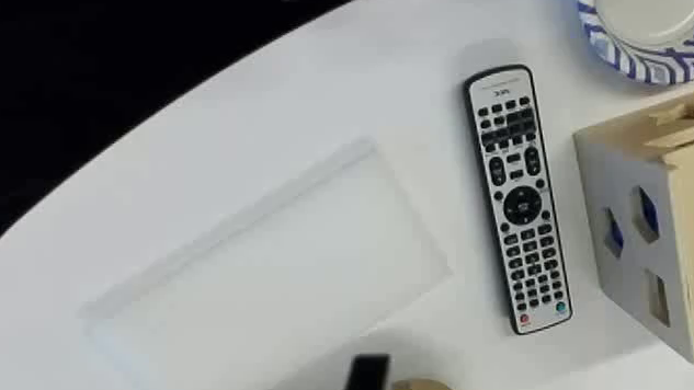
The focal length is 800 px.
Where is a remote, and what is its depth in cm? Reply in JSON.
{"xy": [503, 110], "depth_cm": 56.6}
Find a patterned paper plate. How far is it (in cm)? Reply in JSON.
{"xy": [659, 60], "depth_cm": 58.2}
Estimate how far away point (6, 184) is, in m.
1.26
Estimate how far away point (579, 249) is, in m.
0.65
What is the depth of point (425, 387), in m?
0.61
